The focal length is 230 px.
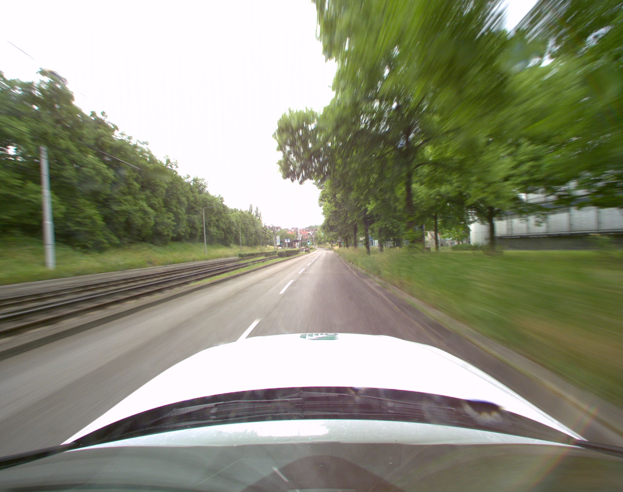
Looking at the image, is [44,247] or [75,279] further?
[44,247]

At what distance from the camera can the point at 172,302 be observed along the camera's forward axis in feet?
22.6

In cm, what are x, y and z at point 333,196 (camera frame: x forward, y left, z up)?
(1683, -129, 340)

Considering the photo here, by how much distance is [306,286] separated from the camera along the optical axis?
9195 millimetres

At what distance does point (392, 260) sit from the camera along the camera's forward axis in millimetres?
8395

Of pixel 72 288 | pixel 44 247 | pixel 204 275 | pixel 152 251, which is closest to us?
pixel 72 288

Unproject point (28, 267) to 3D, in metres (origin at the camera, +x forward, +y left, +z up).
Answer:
(17.86, 21.98, -1.70)

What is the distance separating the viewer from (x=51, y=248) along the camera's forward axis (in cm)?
1925

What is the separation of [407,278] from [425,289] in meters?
1.15

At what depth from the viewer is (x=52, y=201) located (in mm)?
20138

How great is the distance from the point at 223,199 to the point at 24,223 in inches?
2205

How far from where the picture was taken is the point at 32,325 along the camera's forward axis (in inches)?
203

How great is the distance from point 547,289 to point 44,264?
99.0 ft

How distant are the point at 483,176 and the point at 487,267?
5349mm

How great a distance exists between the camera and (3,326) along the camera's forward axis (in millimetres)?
5585

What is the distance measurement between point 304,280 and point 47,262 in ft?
75.8

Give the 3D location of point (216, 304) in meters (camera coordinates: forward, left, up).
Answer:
(6.58, 2.82, -1.66)

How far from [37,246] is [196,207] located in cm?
3220

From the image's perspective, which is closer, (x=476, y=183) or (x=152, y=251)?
(x=476, y=183)

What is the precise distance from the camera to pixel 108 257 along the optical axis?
26.2 m

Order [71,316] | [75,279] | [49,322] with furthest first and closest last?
[75,279], [71,316], [49,322]

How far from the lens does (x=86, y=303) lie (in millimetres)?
7932

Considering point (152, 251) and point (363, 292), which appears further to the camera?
point (152, 251)
